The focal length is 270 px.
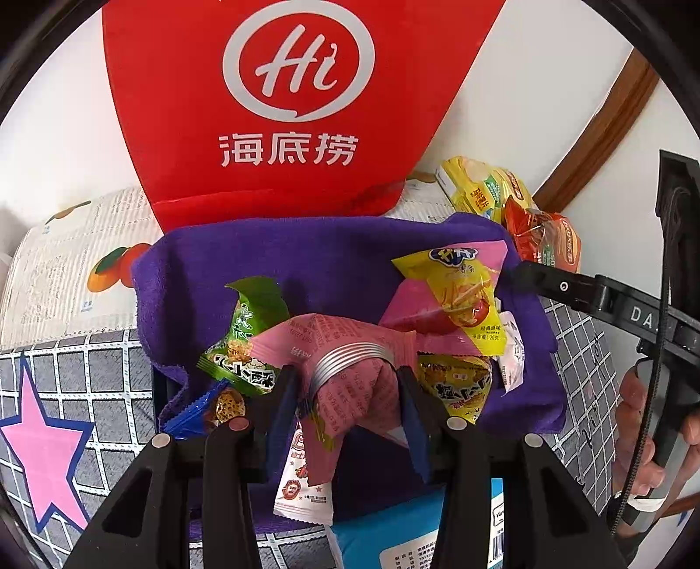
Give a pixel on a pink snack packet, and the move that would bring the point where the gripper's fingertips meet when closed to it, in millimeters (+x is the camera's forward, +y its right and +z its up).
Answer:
(350, 350), offset (-25, 2, 16)

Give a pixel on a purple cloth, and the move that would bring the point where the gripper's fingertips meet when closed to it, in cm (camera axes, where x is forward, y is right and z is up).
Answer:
[306, 254], offset (7.5, -3.0, 7.4)

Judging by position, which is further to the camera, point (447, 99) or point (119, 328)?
point (119, 328)

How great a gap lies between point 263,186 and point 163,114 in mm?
96

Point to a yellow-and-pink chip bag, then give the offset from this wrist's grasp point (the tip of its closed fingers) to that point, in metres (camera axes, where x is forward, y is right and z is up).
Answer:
(464, 297), offset (0.040, 0.082, 0.039)

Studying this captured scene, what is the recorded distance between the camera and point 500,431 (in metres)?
0.19

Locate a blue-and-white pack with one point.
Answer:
[416,534]

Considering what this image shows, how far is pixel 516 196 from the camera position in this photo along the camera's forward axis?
0.29 m

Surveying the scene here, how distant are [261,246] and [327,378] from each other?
0.427ft

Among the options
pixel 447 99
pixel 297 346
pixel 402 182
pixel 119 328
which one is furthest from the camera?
pixel 402 182

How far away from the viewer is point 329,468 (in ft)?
0.33

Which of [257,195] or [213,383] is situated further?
[257,195]

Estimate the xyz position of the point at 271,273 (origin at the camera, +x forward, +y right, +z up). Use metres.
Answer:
(0.199, -0.056, 0.023)

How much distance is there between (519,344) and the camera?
20.3cm

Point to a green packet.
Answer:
(245, 337)

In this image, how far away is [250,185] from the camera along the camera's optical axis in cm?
17.7

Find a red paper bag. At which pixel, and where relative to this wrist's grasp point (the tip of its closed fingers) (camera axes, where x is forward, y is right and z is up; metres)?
(302, 100), offset (-0.007, -0.025, 0.154)

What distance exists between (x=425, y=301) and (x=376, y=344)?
9.2 cm

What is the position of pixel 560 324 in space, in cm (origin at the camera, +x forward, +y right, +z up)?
(27.3, 28.7, -2.7)

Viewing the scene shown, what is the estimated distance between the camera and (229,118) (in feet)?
0.40

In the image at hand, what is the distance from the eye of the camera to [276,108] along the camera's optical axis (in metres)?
0.12

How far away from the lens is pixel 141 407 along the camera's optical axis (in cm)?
14.0

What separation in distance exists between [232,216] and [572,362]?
0.42 m
